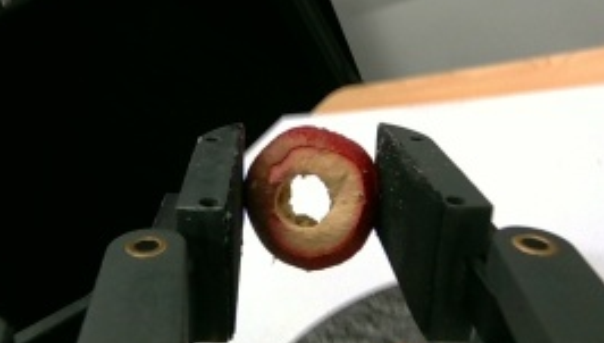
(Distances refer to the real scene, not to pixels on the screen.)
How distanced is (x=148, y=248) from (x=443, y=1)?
1601mm

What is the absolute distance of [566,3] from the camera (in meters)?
1.335

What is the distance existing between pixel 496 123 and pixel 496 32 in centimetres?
124.3

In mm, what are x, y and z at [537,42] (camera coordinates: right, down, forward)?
(676, -375, 1442)

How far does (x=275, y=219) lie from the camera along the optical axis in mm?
90

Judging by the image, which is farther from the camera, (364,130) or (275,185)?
(364,130)

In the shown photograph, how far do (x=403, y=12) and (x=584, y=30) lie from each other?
52.0 cm

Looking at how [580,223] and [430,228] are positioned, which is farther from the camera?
[580,223]

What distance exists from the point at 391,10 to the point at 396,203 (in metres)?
1.653

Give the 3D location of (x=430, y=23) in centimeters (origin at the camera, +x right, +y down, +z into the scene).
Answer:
(41.0, -47.5, 158.1)

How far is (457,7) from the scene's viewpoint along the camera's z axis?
1499 mm

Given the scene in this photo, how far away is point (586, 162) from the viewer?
301 millimetres

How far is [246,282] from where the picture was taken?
0.384 meters

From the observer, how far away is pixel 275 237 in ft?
0.296

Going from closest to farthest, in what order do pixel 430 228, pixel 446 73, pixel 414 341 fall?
pixel 430 228 < pixel 414 341 < pixel 446 73

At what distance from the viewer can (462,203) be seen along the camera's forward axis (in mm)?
74

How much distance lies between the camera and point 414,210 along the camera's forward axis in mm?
82

